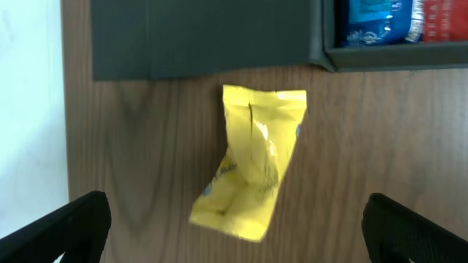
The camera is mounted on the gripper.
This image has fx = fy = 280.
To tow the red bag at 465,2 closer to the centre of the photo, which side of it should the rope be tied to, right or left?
left
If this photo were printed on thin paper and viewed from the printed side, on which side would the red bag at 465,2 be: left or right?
right
